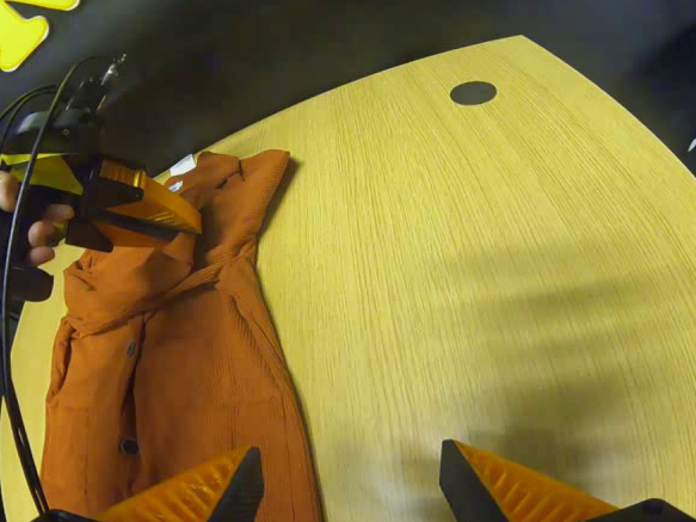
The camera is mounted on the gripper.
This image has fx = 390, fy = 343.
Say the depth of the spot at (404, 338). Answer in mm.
~267 millimetres
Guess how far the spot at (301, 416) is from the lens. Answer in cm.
~26.4 centimetres
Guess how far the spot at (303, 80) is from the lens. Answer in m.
~0.504 metres
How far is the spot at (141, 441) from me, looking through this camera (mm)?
~296 millimetres
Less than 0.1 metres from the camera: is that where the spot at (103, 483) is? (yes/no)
No
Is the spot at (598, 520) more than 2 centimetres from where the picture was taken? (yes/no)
Yes
